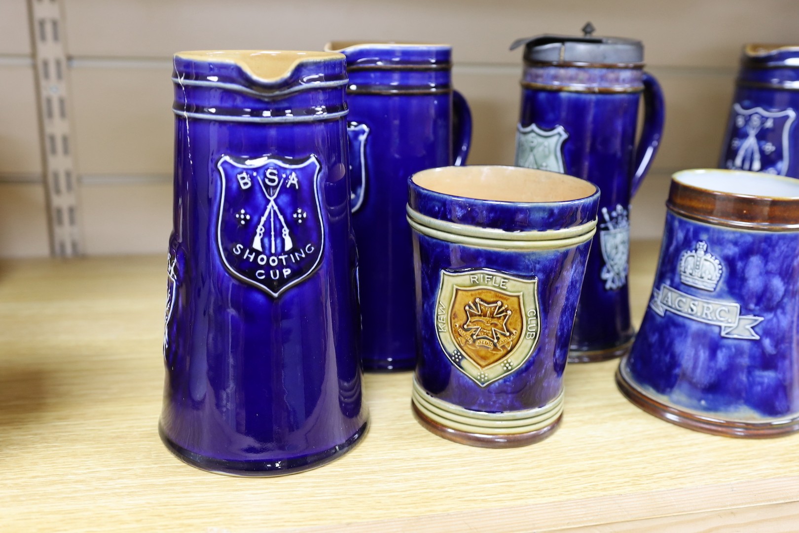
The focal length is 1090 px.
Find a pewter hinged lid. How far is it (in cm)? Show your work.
Location: (581, 48)
Edge pixels: (510, 46), (643, 50)
Apparent size = √((643 − 510)² + (50 − 46)²) = 133 px
Real size ≈ 8.5 cm
Depth = focal length × real size ÷ apparent size = 1090 × 8.5 ÷ 133 = 69.7 cm
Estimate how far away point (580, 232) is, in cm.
60.2
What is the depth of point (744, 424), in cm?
65.6
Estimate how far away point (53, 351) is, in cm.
72.5
